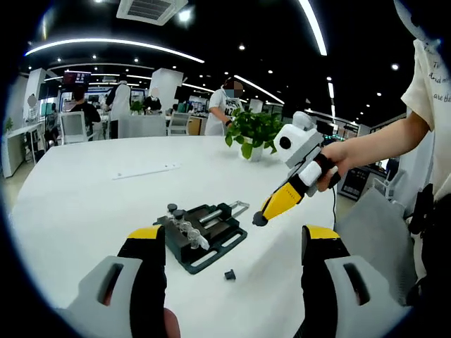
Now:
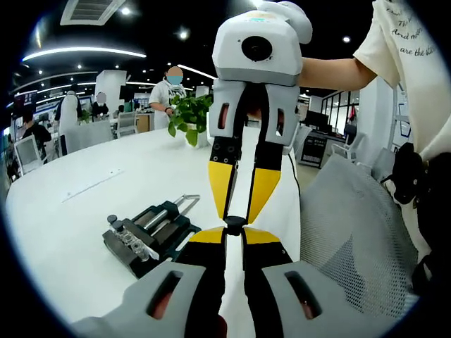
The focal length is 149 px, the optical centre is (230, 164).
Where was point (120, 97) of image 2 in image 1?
[175, 97]
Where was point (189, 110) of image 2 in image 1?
[247, 124]
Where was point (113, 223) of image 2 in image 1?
[173, 211]
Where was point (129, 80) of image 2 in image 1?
[185, 82]
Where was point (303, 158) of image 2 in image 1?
[343, 189]
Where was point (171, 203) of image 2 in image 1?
[227, 206]
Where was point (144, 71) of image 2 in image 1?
[200, 76]
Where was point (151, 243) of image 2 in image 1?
[205, 235]
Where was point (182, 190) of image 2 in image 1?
[236, 197]
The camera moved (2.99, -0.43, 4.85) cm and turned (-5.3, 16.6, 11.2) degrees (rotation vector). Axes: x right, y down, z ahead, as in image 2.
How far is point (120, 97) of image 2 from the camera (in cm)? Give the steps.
Match in image 1: (175, 97)
Lens distortion: too large to triangulate
Estimated depth ~ 278.8 cm
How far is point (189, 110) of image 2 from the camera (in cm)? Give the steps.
Match in image 1: (247, 124)
Lens distortion: small
Corrected for the turn = (247, 124) rotated by (5.3, -16.6, -11.2) degrees = (194, 110)
Parallax in x = 194 - 189 = 5 px, too small to triangulate
Estimated depth ~ 68.5 cm
